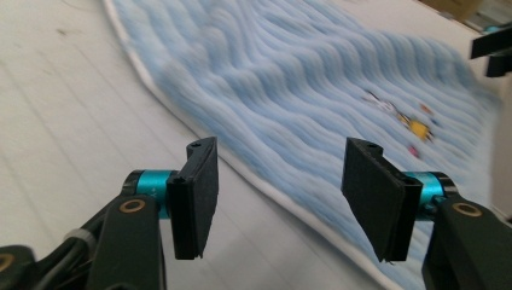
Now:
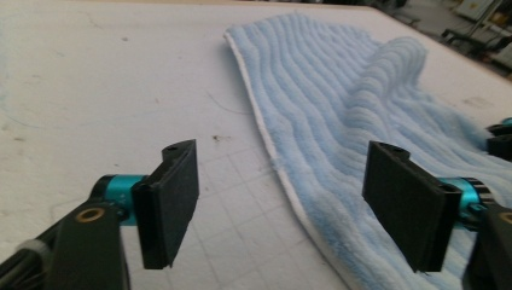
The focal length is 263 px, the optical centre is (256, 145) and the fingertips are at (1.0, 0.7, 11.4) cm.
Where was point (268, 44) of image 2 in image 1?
out of view
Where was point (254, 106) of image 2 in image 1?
[107, 2]
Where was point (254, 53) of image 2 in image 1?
out of view
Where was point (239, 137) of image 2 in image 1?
[92, 32]
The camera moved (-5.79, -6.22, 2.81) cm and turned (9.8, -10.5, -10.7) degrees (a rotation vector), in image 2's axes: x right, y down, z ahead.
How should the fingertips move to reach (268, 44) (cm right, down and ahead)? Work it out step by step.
Same point in image 1: out of view, so can't triangulate
Depth ≈ 28.0 cm
Right of the camera = (x − centre x) × depth ÷ focal length = (268 − 256) × 28.0 ÷ 263 = 1.3 cm
Down from the camera = (y − centre y) × depth ÷ focal length = (44 − 145) × 28.0 ÷ 263 = -10.8 cm
From the fingertips = (right, down, depth) − fingertips = (1.3, -10.8, 28.0) − (1.0, 0.7, 11.4) = (0.3, -11.5, 16.6) cm
Between the fingers? no
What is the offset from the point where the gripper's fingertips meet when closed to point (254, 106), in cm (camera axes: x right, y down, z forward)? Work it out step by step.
Same point in image 1: (107, 2)
Lens distortion: small
With the camera's turn undone = (107, 2) rotated by (-9.8, 10.5, 10.7) degrees = (194, 46)
Shift in x = 194 − 254 = -60 px
Pixels from centre = 194 − 256 = -62 px
Depth = (focal length × move right − pixels from centre × move ahead) ÷ shift = (263 × (-5.79) − (-62) × 2.81) ÷ (-60) = (-1522.77 − (-174.22)) ÷ (-60) = -1348.55 ÷ (-60) = 22.5 cm
Right of the camera = (x − centre x) × depth ÷ focal length = (254 − 256) × 22.5 ÷ 263 = -0.2 cm
Down from the camera = (y − centre y) × depth ÷ focal length = (106 − 145) × 22.5 ÷ 263 = -3.3 cm
From the fingertips = (right, down, depth) − fingertips = (-0.2, -3.3, 22.5) − (1.0, 0.7, 11.4) = (-1.2, -4.0, 11.1) cm
Between the fingers? no
